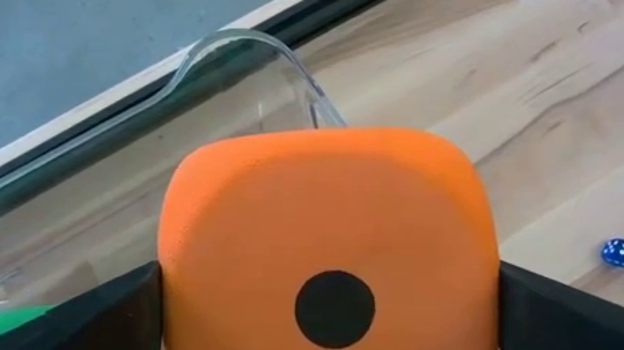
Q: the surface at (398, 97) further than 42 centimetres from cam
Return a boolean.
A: False
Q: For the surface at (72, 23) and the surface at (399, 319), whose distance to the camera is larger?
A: The surface at (72, 23).
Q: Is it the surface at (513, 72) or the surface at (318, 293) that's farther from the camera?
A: The surface at (513, 72).
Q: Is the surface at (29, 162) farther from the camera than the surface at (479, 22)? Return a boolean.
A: False
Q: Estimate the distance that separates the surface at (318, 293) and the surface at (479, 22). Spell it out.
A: Twenty-nine centimetres.
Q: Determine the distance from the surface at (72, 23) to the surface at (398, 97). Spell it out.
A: One hundred twenty-four centimetres.
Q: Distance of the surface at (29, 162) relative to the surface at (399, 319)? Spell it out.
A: Twenty-eight centimetres.
